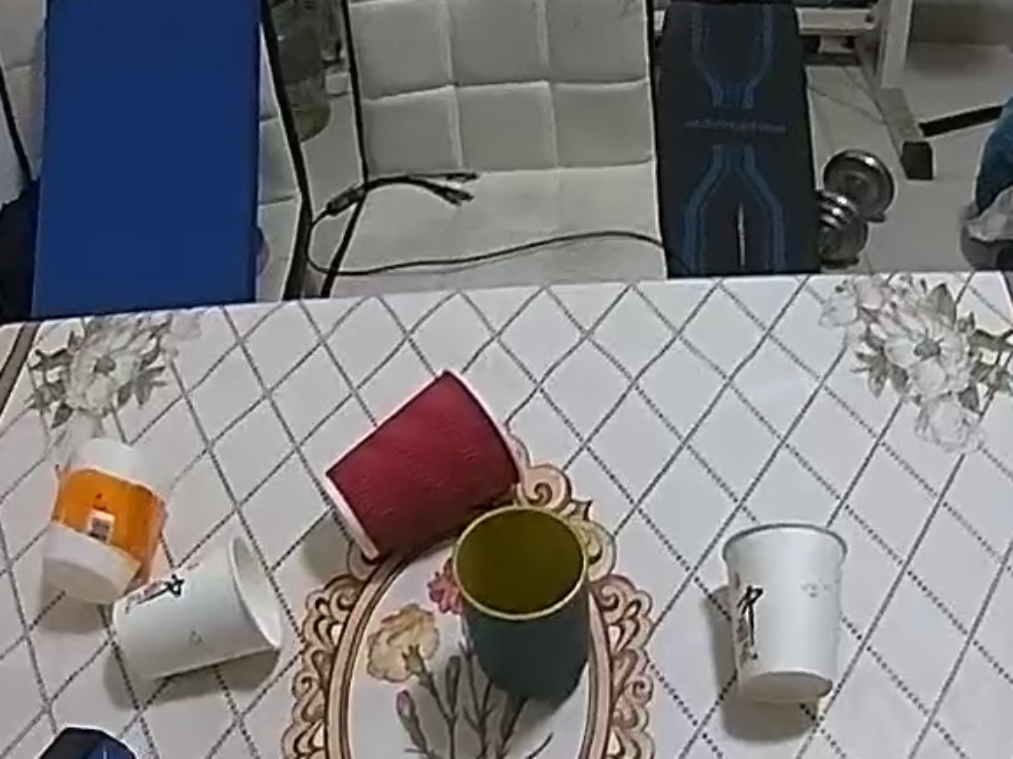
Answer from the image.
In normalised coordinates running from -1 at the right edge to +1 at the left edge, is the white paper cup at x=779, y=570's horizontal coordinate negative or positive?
negative
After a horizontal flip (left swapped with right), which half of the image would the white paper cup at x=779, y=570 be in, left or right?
left
